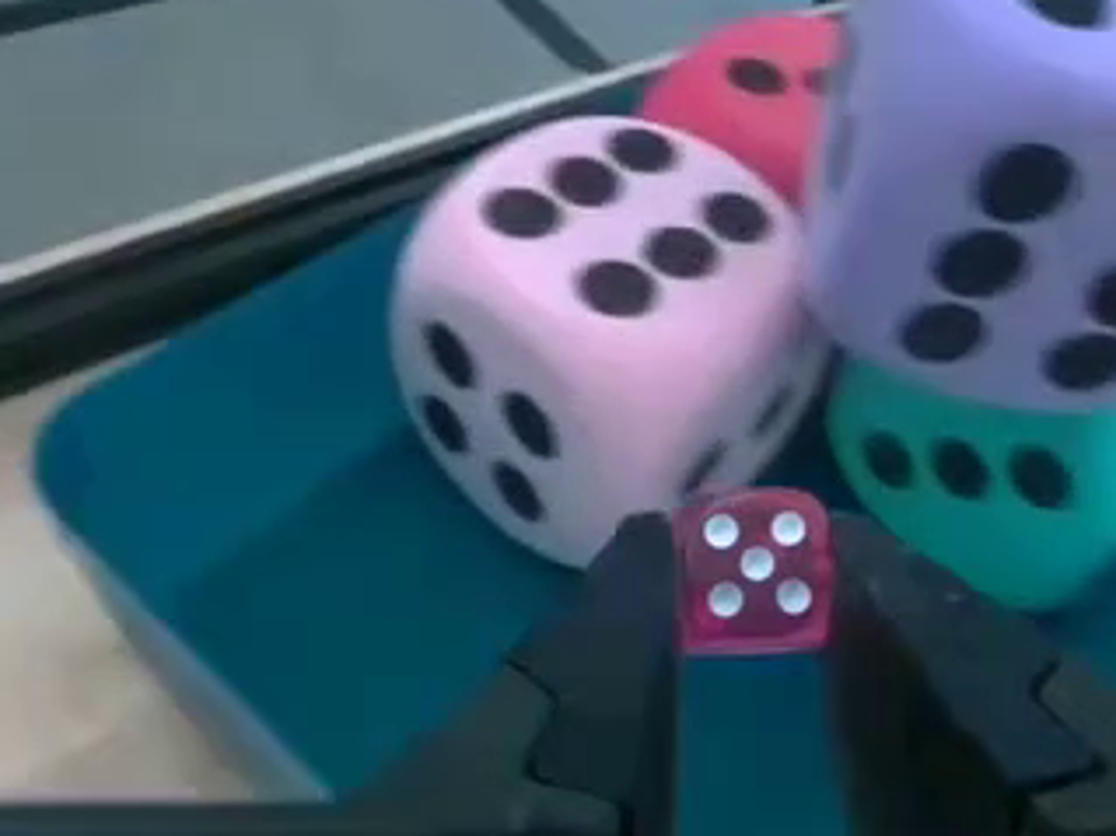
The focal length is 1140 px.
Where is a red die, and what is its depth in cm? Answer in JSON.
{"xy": [757, 529], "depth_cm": 10.0}
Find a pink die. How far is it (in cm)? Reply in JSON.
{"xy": [610, 348], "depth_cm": 22.4}
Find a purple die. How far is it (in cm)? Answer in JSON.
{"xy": [1082, 159], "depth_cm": 18.1}
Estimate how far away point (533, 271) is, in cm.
23.1
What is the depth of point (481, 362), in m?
0.242
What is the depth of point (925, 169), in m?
0.190
